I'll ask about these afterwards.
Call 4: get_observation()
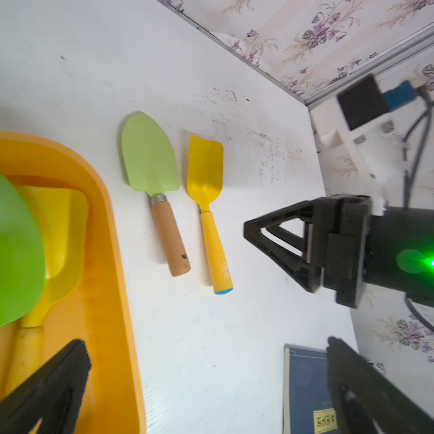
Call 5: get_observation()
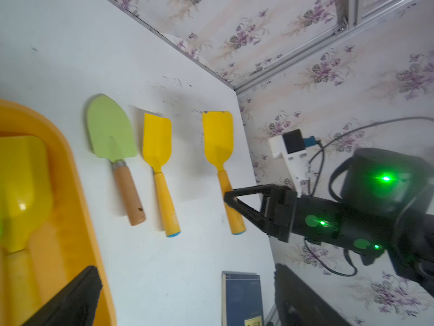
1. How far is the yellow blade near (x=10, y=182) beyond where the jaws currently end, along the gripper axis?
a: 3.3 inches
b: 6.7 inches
a
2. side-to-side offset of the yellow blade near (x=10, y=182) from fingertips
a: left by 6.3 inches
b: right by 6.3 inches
a
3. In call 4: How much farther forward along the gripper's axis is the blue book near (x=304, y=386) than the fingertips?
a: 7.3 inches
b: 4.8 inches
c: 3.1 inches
a
